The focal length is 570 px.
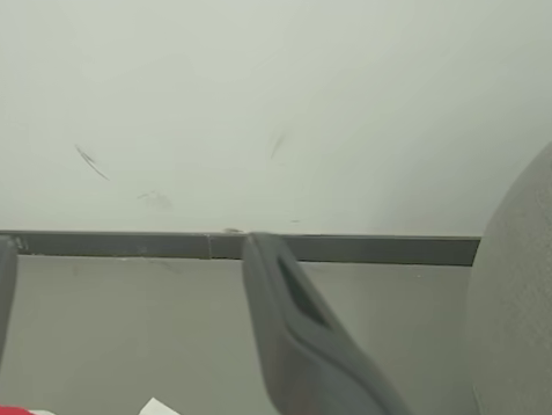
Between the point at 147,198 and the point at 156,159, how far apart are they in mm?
70

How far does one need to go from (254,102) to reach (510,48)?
0.271m

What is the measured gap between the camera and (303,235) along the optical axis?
0.854 m

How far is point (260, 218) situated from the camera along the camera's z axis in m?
0.842

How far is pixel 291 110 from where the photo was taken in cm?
74.8

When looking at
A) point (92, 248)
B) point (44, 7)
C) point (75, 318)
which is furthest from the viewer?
point (92, 248)

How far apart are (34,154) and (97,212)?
5.22 inches

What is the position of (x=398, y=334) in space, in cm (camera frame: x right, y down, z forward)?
(14.5, 15.7, 77.1)

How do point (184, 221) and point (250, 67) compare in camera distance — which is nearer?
point (250, 67)

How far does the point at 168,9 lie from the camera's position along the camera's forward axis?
0.675 m

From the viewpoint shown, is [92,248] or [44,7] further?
[92,248]

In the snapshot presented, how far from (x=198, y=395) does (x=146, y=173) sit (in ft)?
1.035

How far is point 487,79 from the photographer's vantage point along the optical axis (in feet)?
2.374

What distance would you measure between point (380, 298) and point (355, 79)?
0.945 feet

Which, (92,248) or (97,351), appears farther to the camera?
(92,248)

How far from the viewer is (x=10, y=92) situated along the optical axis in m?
0.734

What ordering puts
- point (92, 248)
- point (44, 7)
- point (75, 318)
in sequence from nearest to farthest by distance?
point (44, 7)
point (75, 318)
point (92, 248)

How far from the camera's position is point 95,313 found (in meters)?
0.786

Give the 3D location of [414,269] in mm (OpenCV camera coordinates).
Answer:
(182, 86, 869)

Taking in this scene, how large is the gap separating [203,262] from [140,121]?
0.797ft

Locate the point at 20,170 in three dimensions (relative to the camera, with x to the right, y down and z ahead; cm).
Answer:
(-37.9, -5.9, 80.9)

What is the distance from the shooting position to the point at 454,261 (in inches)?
34.31

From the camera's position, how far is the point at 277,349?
9.3 cm
